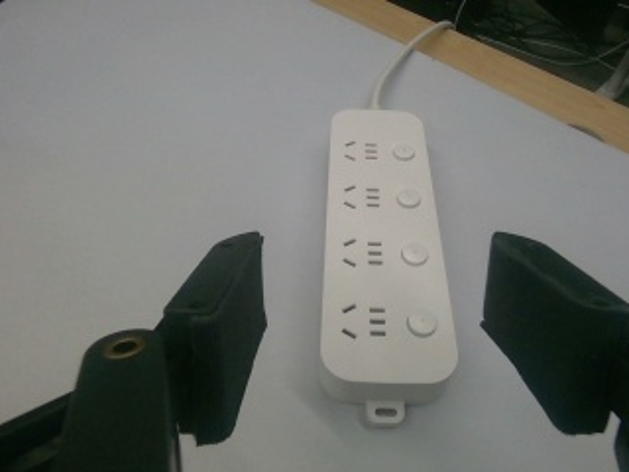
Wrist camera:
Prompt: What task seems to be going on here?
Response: The gripper seems to be positioned to grasp the object lying between its open jaws.

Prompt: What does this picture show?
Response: A white four-button power strip lies on a pale surface between two dark gripper jaws, with its cord running off toward a wooden edge.

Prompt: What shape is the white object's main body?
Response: It is a long rectangle with rounded corners.

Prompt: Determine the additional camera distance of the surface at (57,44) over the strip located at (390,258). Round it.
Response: 19 centimeters

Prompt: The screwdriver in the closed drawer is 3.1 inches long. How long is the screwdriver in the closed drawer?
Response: 3.1 inches

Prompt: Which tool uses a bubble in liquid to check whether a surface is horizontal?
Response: A spirit level

